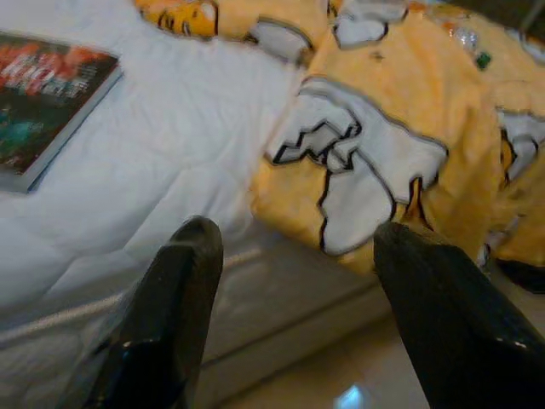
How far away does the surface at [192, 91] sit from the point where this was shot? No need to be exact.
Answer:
It's 42cm away.
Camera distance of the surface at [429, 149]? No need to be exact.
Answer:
The surface at [429, 149] sits about 44cm away.
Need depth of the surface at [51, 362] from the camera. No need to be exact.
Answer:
Estimated at 37cm.
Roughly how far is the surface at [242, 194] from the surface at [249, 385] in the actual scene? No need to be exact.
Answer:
Approximately 60cm.
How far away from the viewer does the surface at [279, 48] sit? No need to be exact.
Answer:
Its depth is about 50cm.
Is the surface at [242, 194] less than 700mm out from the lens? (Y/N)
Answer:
Y
